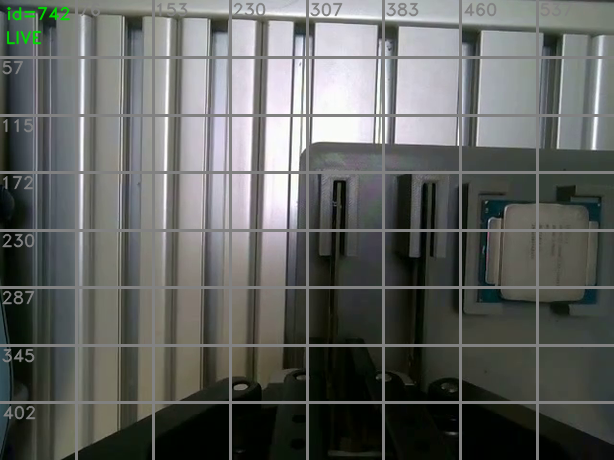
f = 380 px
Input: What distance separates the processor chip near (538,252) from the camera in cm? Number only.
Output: 16.1
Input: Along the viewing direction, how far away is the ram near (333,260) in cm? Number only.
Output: 15.8
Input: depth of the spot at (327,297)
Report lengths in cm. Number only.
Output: 17.4
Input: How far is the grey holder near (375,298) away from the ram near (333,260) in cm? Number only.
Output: 3.2
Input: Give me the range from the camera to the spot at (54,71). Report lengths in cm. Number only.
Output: 17.8
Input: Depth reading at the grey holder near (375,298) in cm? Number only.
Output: 17.4
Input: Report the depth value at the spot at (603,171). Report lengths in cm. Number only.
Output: 17.4
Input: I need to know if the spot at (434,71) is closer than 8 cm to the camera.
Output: No
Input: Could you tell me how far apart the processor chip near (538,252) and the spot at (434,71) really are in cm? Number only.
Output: 9.6
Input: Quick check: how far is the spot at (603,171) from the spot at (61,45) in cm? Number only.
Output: 26.0
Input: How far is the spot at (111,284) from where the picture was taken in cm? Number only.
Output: 18.0
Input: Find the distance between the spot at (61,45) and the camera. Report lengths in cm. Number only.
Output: 17.5
